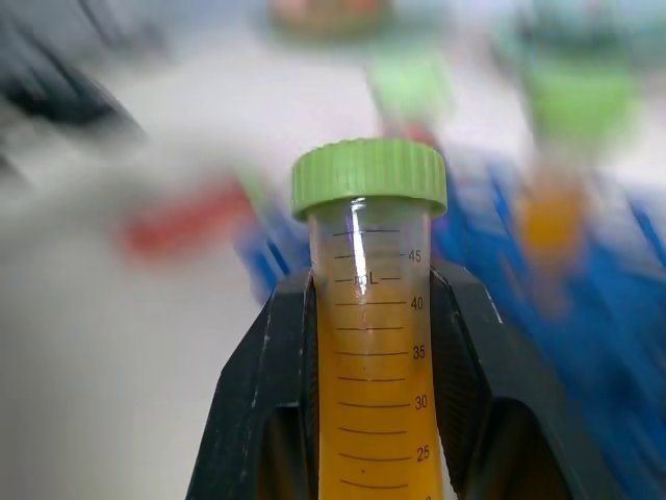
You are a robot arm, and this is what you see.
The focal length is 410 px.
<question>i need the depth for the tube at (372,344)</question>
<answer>Approx. 3 in</answer>
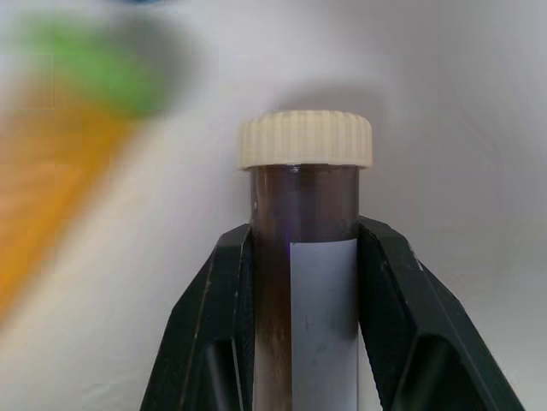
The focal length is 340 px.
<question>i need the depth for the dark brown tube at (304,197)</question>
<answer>Approx. 3 in</answer>
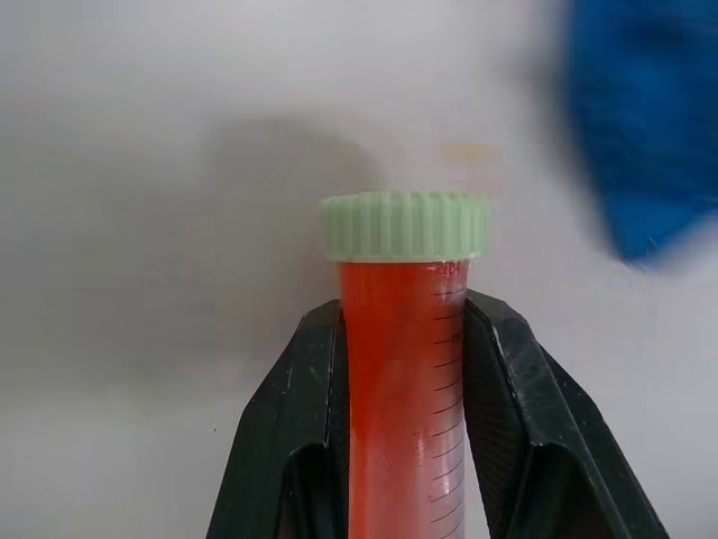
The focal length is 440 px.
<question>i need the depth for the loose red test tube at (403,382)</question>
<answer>Approx. 3 in</answer>
